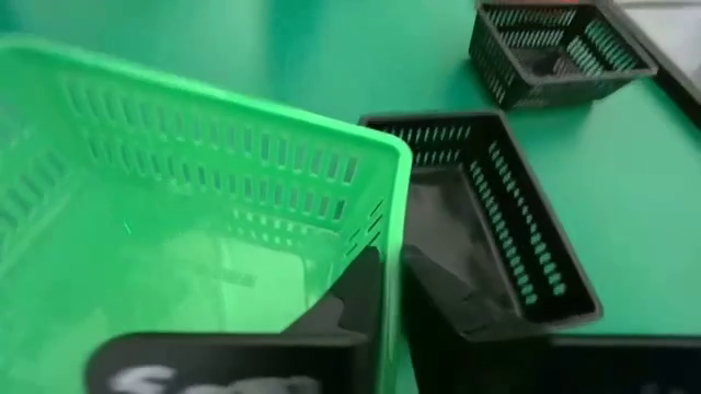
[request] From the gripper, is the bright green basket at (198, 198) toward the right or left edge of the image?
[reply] left
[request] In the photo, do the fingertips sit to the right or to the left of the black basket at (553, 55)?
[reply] left
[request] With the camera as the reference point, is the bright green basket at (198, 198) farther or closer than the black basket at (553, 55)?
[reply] closer
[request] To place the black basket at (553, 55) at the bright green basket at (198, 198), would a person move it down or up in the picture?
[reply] down
